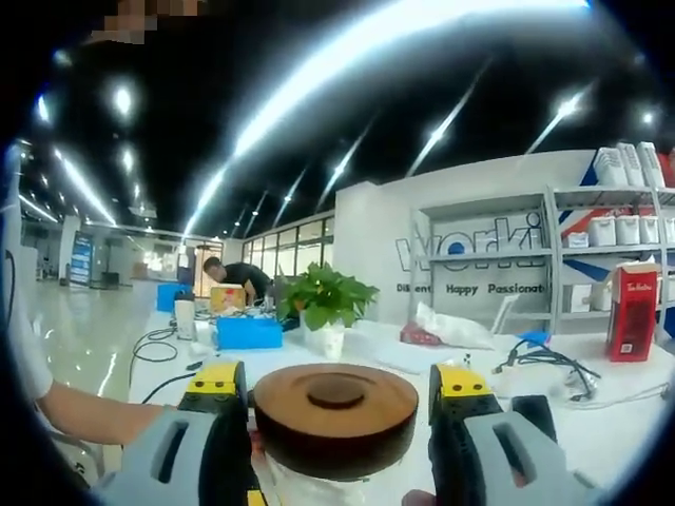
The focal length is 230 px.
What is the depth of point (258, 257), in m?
6.108
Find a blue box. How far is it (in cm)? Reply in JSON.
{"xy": [237, 332], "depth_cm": 62.9}
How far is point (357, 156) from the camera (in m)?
3.151
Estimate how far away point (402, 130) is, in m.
2.463
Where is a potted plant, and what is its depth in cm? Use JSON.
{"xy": [329, 299], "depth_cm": 77.0}
